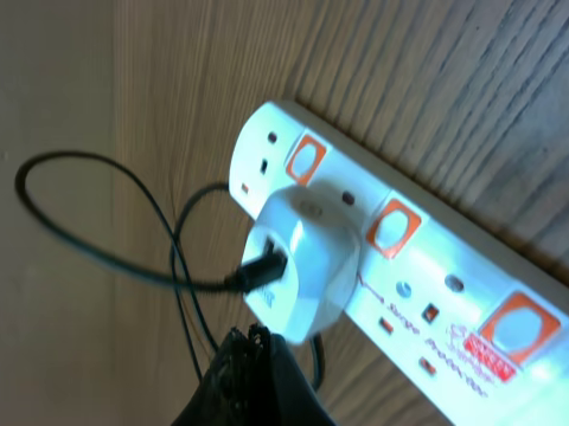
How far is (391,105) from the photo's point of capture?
17.5 cm

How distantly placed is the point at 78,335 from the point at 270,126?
64.6cm

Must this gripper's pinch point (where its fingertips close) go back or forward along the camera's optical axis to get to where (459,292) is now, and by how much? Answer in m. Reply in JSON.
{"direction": "forward", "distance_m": 0.049}

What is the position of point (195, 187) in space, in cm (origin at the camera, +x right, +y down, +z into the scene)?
(-7.7, -2.2, 32.6)

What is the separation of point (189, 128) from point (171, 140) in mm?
37

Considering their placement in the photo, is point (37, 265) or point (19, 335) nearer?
point (37, 265)

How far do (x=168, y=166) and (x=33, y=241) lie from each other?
0.884ft

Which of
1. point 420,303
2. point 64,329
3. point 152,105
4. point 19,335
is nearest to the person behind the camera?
point 420,303

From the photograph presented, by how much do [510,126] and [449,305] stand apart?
2.73 inches

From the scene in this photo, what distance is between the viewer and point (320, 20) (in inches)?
7.58

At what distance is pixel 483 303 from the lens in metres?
0.139

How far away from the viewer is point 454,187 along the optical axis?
0.535 ft

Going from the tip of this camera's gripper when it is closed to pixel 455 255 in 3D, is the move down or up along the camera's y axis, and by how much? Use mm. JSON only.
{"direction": "up", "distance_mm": 19}

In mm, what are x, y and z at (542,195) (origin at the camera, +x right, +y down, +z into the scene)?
(91, -6, 140)

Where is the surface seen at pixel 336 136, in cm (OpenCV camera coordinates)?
(2.5, -3.8, 19.1)

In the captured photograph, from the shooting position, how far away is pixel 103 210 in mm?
520

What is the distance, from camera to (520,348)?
13.2cm

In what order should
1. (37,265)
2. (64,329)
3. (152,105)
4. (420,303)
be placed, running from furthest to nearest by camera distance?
(64,329) → (37,265) → (152,105) → (420,303)

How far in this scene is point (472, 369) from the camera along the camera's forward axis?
146mm

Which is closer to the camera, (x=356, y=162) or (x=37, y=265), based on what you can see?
(x=356, y=162)

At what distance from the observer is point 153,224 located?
16.25 inches

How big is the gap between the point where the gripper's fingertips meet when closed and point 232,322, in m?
0.247

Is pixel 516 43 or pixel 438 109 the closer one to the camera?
pixel 516 43

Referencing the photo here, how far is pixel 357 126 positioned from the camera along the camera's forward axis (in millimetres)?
191

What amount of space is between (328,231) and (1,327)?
2.001 ft

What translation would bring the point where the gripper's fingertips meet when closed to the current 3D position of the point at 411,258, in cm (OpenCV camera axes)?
(5.5, -1.7, 5.8)

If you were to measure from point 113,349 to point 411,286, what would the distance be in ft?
2.283
